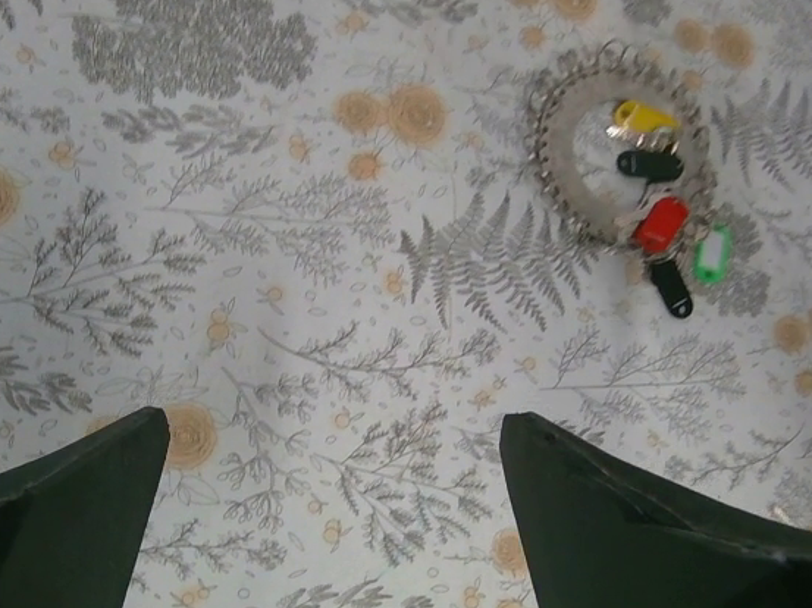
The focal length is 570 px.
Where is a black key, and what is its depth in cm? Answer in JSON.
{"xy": [638, 163], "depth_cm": 42.1}
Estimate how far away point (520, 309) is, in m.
0.391
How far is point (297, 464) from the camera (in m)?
0.348
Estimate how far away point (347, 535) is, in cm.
34.8
